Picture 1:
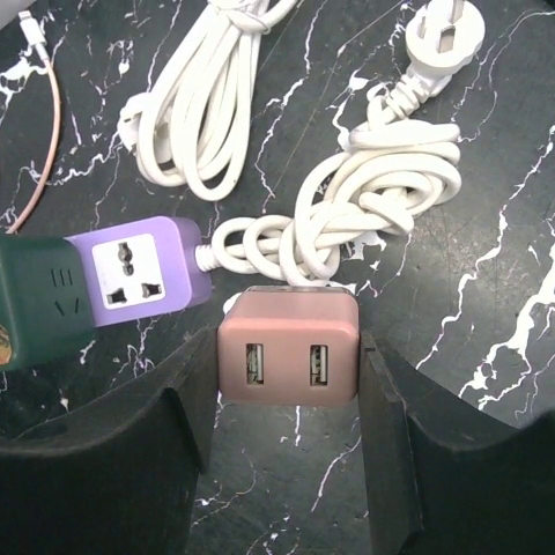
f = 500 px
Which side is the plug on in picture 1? left
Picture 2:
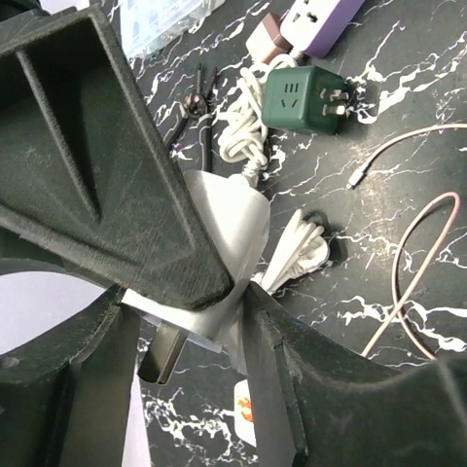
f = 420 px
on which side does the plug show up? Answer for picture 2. right
